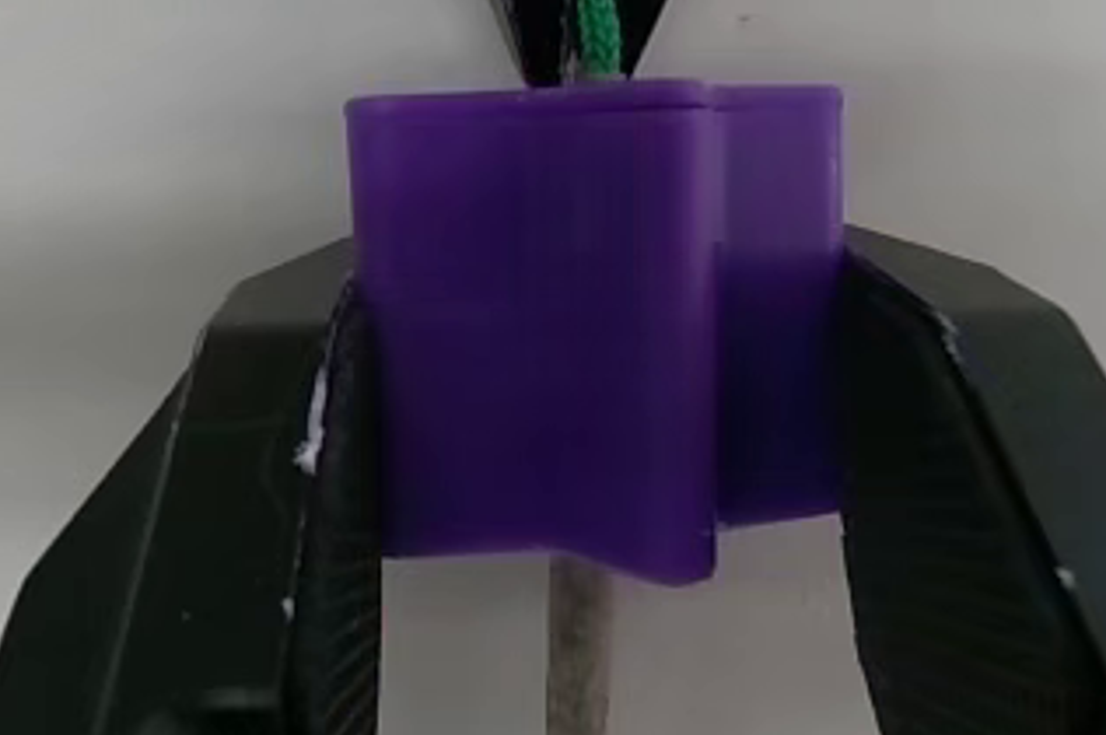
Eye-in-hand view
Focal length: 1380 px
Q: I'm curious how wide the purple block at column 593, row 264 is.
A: Best guess: 1.1 in.
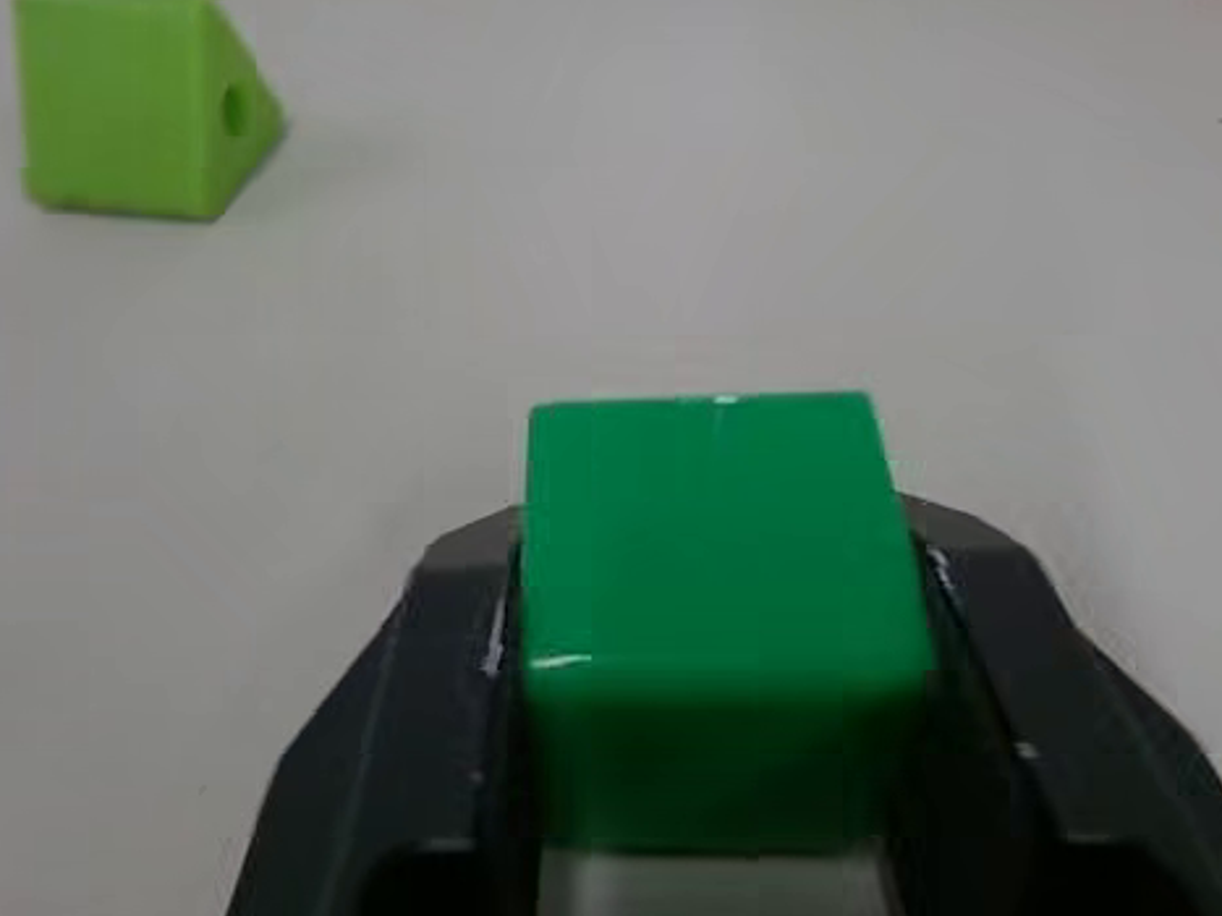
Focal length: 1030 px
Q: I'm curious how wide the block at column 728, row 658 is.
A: Best guess: 1.1 in.
